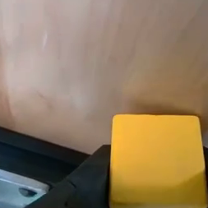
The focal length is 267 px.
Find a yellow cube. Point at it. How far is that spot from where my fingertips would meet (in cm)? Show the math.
Where the fingertips would meet: pixel (149, 161), depth: about 11.0 cm
Yellow cube: pixel (155, 157), depth: about 8.2 cm
Forward = object depth - fingertip depth = 8.2 - 11.0 = -2.8 cm
Right of the fingertips: about 0.0 cm
Down from the fingertips: about -0.6 cm
Distance = sqrt(forward^2 + right^2 + down^2) = sqrt((-2.8)^2 + 0.0^2 + (-0.6)^2) = 2.9 cm
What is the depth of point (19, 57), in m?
0.083
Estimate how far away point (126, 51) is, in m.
0.072
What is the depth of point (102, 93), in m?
0.090
